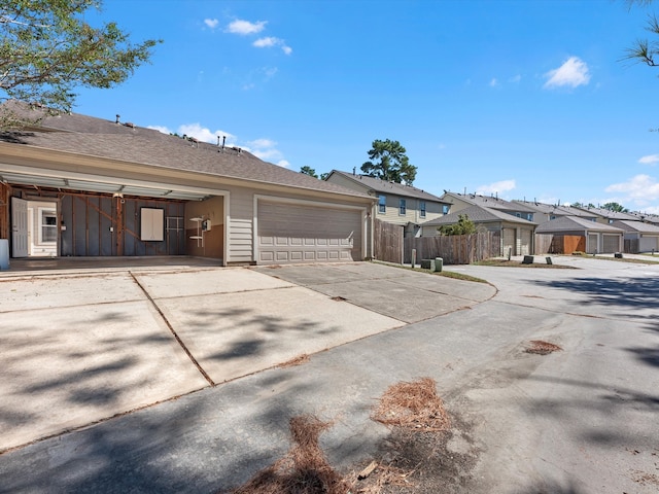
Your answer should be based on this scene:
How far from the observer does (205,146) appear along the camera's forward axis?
17.7 metres

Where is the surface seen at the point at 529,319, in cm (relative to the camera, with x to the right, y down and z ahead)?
(380, 138, 585)

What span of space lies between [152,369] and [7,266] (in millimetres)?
8229

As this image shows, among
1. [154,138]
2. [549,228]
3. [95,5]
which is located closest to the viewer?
[95,5]

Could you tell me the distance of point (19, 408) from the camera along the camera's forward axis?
93.5 inches

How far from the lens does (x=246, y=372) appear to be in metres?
3.20

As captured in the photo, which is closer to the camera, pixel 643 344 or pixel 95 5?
pixel 643 344

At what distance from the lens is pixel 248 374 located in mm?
3162

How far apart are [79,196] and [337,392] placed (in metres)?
14.1

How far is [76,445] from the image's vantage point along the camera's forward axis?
203 cm

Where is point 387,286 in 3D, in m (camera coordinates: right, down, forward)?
(1.58, 1.07, 8.35)

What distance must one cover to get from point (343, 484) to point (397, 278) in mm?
8380

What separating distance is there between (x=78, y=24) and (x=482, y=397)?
10.1m

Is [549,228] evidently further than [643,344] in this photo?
Yes

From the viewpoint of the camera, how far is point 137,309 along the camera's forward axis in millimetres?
4871

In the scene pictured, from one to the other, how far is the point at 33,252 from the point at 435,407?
16504 millimetres

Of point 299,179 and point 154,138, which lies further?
point 154,138

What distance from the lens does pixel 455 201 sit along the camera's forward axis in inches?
1433

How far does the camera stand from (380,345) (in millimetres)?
4152

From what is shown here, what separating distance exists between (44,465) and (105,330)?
240cm

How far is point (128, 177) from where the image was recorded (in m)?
8.53

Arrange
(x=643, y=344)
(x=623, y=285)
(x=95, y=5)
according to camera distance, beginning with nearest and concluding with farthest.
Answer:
(x=643, y=344) < (x=95, y=5) < (x=623, y=285)

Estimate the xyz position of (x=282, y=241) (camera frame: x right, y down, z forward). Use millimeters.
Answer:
(-1706, -206, 11227)
